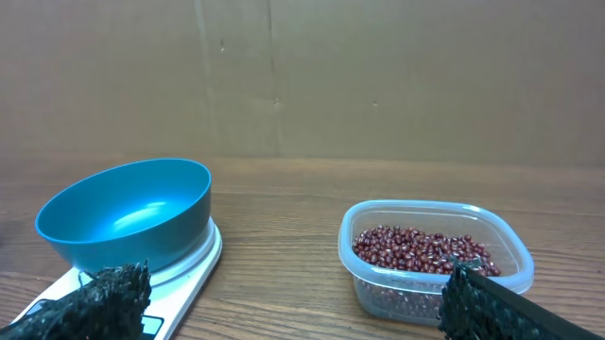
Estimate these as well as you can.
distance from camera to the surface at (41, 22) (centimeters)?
63.3cm
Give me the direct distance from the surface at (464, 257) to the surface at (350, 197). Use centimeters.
22.1cm
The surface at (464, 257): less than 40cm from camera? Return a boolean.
true
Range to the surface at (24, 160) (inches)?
28.2in
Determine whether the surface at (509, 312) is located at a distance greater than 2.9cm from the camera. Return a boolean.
true
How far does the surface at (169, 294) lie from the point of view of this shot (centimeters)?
30.2cm
